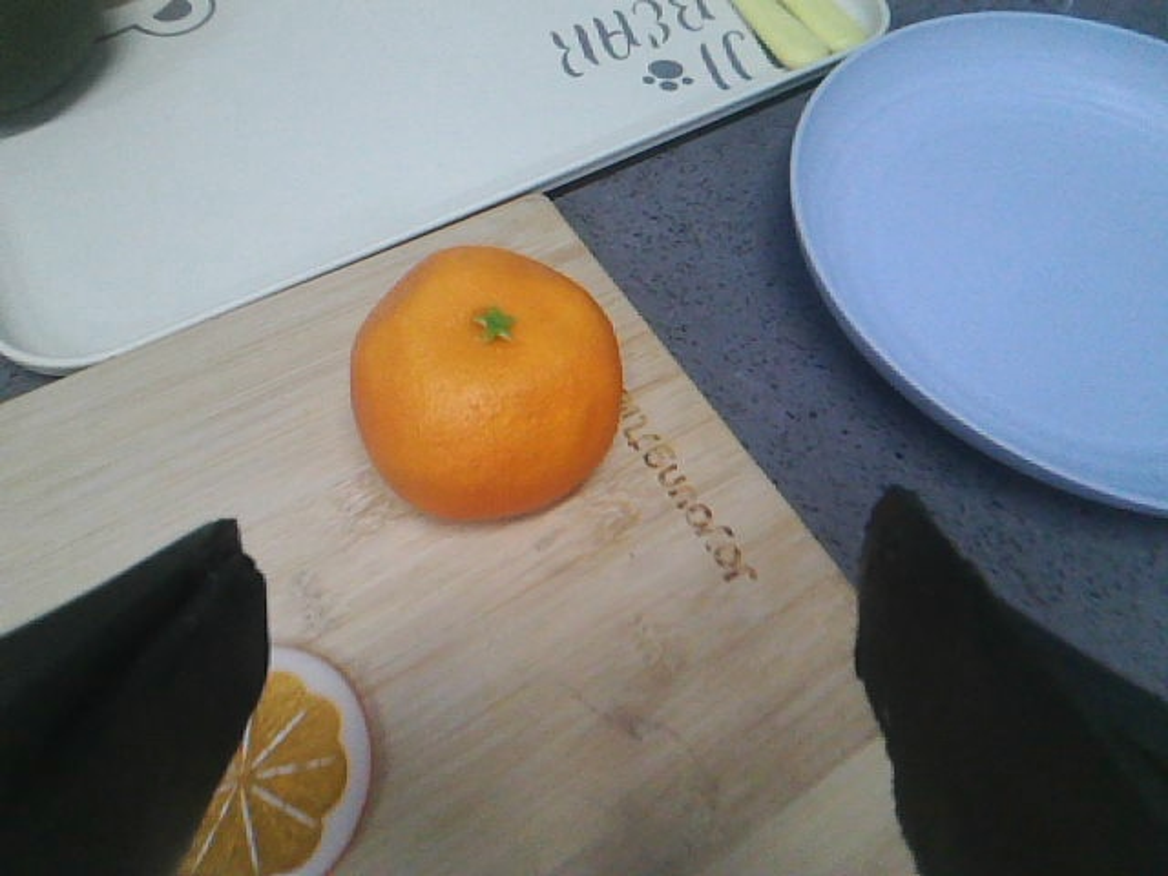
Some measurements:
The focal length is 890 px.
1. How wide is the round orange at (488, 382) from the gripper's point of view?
Maybe 7.0 centimetres.
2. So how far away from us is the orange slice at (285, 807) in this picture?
About 20.9 centimetres from the camera.
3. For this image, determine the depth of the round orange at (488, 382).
The camera is 21.6 centimetres from the round orange at (488, 382).
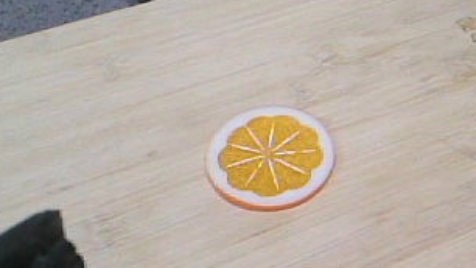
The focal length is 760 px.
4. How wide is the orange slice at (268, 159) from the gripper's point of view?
Maybe 5.6 centimetres.
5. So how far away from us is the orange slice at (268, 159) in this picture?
About 34.0 centimetres from the camera.
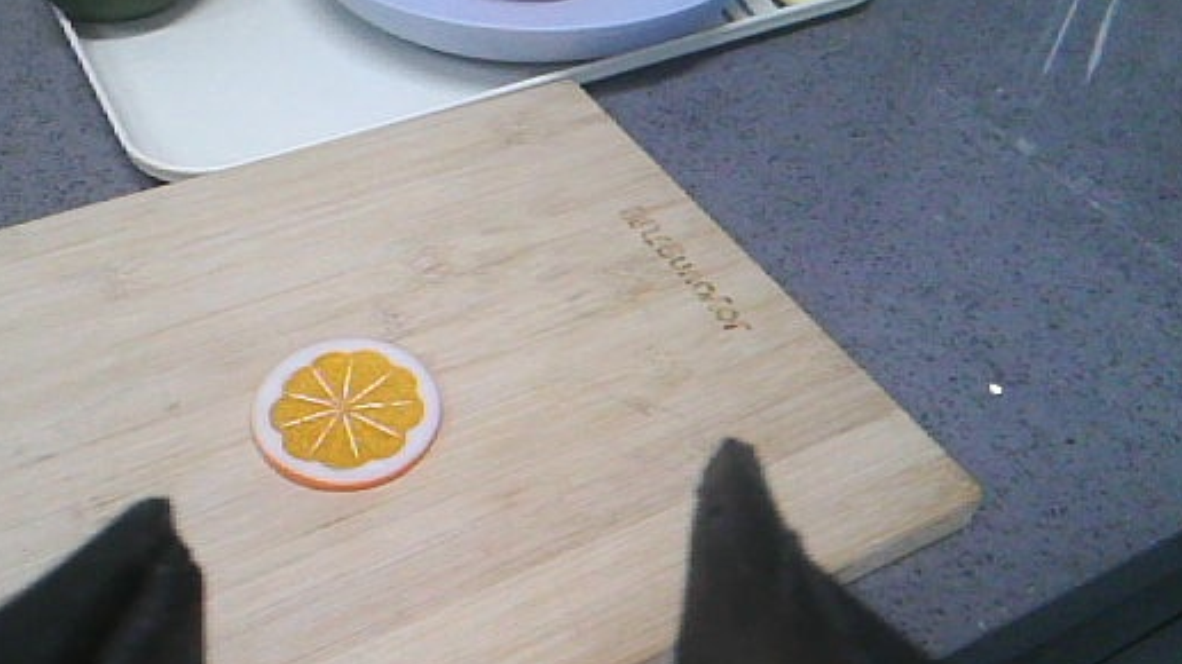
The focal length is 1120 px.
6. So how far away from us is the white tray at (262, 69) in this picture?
About 49.8 centimetres from the camera.
